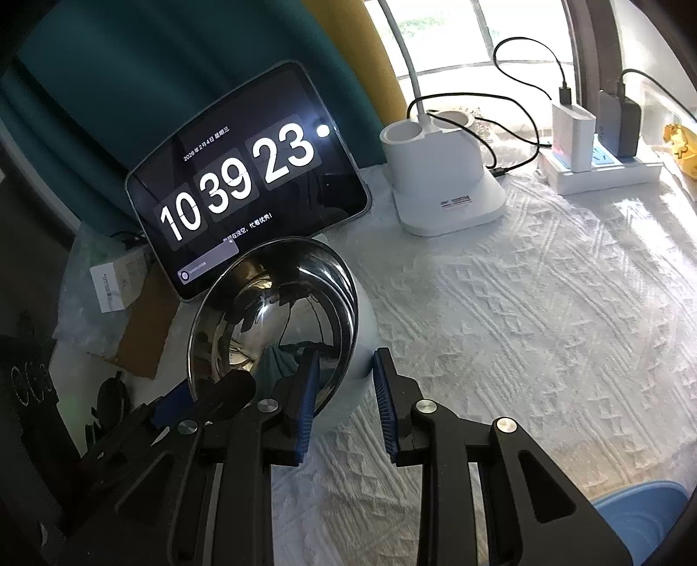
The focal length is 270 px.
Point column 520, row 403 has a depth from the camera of 12 cm.
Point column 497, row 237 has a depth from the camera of 19 cm.
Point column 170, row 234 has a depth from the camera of 25 cm.
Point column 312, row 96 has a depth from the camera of 21 cm.
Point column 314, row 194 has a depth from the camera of 24 cm.
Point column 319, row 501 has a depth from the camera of 13 cm.
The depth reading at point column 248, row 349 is 17 cm.
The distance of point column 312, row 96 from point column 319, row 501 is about 33 cm.
